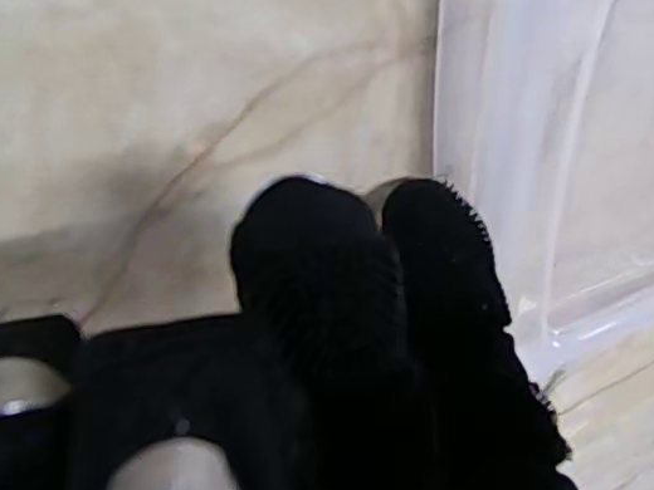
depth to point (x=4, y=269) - 11 cm
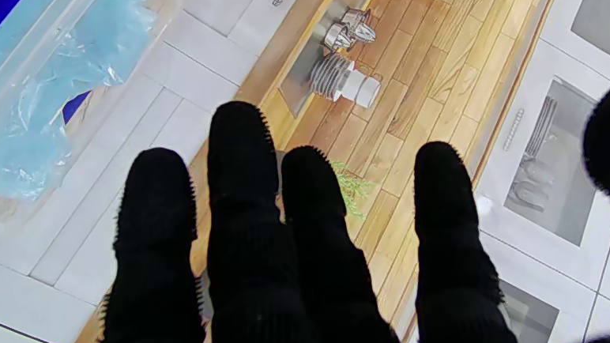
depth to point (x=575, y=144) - 58 cm
